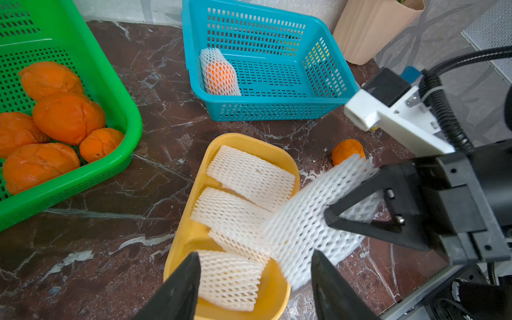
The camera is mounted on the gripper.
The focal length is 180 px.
Query: whats the distance gripper tips -> the yellow tray at <192, 239>
(Unit: cm) Just the number.
Result: 22.0
Query: How far do the fingertips need to slide left or right to match up with the orange at <66, 115>? (Unit: cm) Just the number. Count left as positive.
Result: 25.4
Query: How far do you have to raise or lower the gripper, in its own frame, to point straight at the orange at <66, 115>? (Unit: cm) Just the number. Positive means up.
Result: 2.9
Query: Could you estimate how far the orange at <66, 115> is from the camera? (Unit: cm) Just the number.
Result: 24.2
